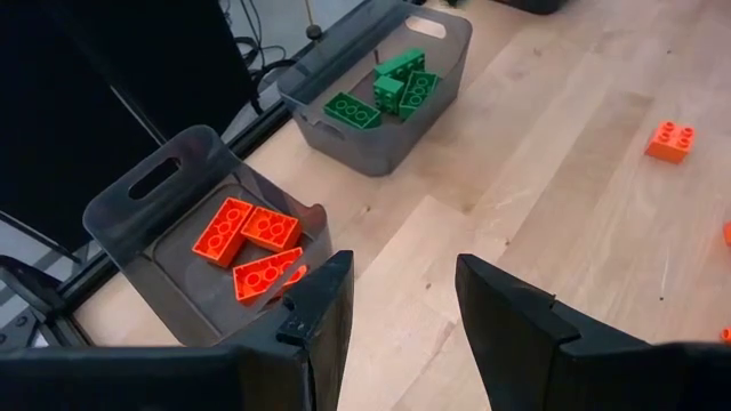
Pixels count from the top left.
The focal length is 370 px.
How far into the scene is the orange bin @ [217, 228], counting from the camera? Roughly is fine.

About 0.35 m

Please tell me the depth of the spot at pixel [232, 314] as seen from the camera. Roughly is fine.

About 0.34 m

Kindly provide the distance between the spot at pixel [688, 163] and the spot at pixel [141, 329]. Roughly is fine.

About 0.55 m

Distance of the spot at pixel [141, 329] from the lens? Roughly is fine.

About 0.34 m

